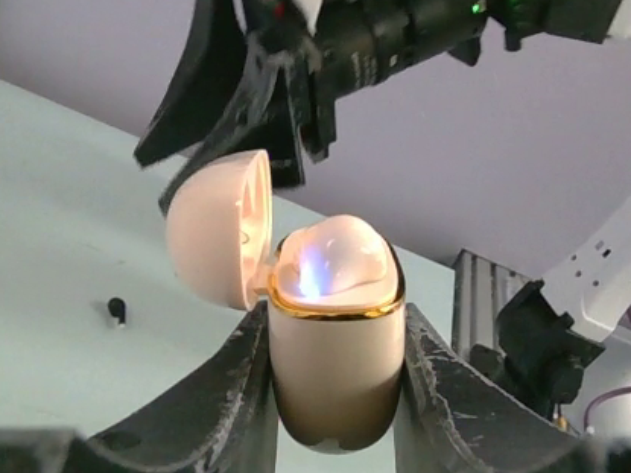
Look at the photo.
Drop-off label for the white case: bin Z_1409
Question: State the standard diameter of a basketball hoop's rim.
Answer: A standard basketball rim is 18 inches, or about 46 cm, across on the inside.

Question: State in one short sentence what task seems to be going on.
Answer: A robot seems to be opening or closing the lid of a small white case.

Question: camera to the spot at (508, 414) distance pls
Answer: 0.084 m.

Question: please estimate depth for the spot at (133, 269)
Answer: 0.657 m.

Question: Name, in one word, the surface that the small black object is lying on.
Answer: Table

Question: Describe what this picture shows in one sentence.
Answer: A gripper holds an open, glossy white capsule-shaped case with a gold rim above a pale tabletop, while black robotic hardware reaches in from above and a small black object lies on the table.

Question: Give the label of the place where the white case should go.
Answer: The white case should go to bin Z_1409.

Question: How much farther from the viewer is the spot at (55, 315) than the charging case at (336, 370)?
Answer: 0.474 m.

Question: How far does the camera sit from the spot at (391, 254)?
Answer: 0.108 m.

